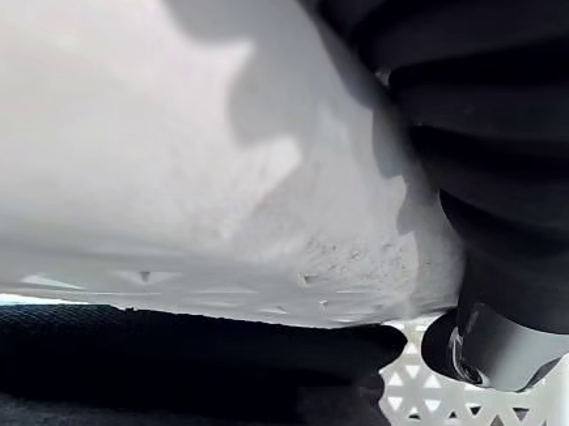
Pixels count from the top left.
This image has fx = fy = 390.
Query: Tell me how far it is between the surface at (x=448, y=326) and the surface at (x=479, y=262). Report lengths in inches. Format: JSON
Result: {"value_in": 1.3}
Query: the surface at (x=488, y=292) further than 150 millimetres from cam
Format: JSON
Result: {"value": false}
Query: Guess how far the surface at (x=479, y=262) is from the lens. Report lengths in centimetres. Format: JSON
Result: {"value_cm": 6.5}
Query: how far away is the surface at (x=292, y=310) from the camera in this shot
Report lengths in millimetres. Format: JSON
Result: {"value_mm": 87}
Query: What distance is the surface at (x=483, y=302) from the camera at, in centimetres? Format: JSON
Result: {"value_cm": 7.0}
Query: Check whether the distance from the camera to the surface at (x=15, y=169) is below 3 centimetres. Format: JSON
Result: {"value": false}
